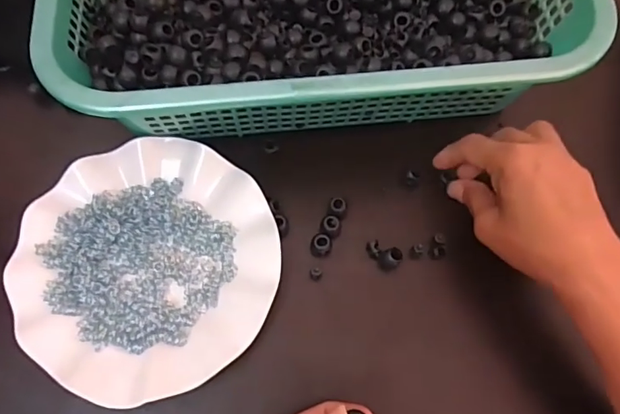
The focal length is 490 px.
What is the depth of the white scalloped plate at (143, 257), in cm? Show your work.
Edge pixels: (3, 273), (281, 273)
Real size ≈ 20.2 cm
Size in pixels = 281 - 3 = 278 px
Distance = focal length × real size / size in pixels = 490 × 20.2 / 278 = 35.6 cm
